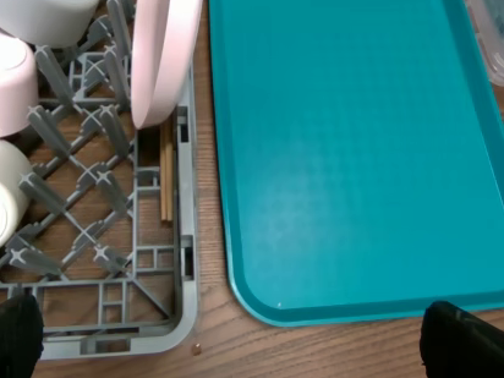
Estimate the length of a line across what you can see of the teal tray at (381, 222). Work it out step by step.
Real size ≈ 30.0 cm
Edges: (218, 144), (501, 120)
Size in pixels = sqrt((501 - 218)^2 + (144 - 120)^2) = 284 px
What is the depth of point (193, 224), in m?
0.26
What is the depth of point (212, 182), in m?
0.38
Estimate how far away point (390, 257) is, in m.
0.37
